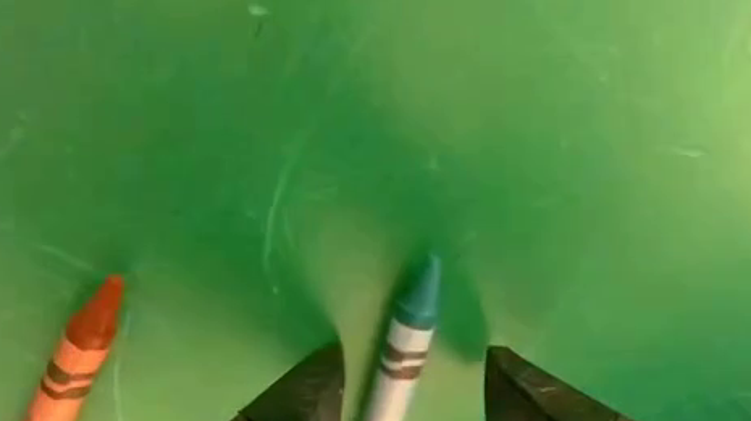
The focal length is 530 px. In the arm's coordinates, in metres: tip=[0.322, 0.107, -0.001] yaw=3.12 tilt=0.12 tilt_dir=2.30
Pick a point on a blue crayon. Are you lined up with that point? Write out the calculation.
Blue crayon: pixel (385, 405)
Going straight down, the gripper lands at: (424, 375)
Gap right in the picture ≈ -0.009 m
Gap up in the picture ≈ -0.003 m
Picture right, in the arm's axes = (cos(yaw), sin(yaw)) = (cos(3.12), sin(3.12)) = (-1.000, 0.022)
Picture up, in the arm's axes = (-sin(yaw), cos(yaw)) = (-0.022, -1.000)
Move = gap right × picture right + gap up × picture up = -0.009 × (-1.000, 0.022) + (-0.003) × (-0.022, -1.000) = (0.009, 0.003) m
Goal = tip + move = (0.322, 0.107) + (0.009, 0.003) = (0.331, 0.110) m
Distance to move = √(0.009² + 0.003²) = 0.009 m
Lined up (within 0.02 m)? 0.009 < 0.02, so yes
